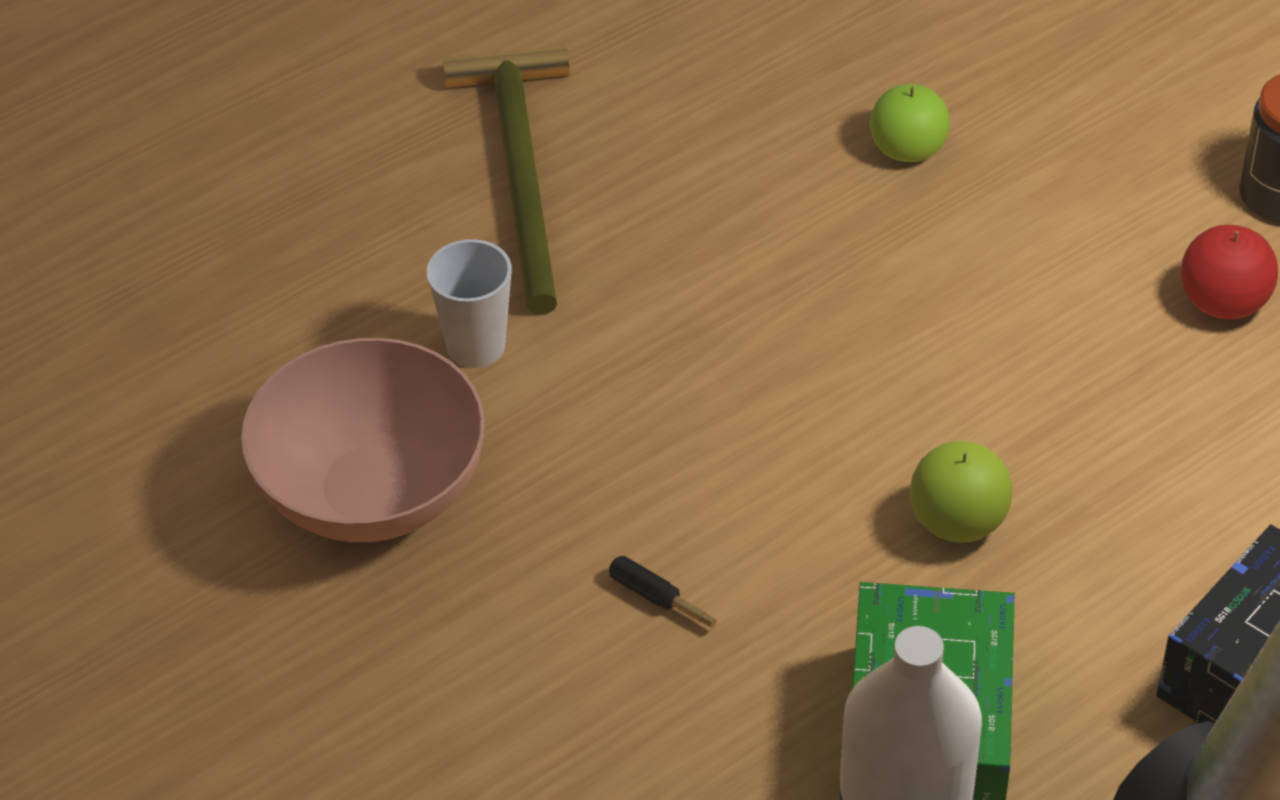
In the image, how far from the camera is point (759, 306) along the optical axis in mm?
2436

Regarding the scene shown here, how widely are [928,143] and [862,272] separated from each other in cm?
13.5

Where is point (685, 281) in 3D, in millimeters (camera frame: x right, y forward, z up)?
(38, 2456, 99)

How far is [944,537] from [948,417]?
14.1 centimetres

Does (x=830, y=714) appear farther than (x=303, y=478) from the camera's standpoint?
No

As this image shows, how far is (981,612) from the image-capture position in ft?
6.972

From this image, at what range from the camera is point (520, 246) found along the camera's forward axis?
96.83 inches

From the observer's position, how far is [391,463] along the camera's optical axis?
232.8 cm

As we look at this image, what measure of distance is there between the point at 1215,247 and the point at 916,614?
1.500 feet

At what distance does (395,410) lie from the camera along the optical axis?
2346mm

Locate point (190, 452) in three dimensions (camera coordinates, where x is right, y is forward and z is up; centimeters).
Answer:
(-35.8, 234.5, -4.2)

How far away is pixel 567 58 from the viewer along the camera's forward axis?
260.2 centimetres

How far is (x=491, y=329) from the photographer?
2.362 metres

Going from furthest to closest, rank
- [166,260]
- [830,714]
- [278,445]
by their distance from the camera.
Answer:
[166,260] → [278,445] → [830,714]

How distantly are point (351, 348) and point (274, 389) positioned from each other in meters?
0.070

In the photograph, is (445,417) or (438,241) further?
(438,241)

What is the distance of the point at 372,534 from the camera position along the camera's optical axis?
7.285ft
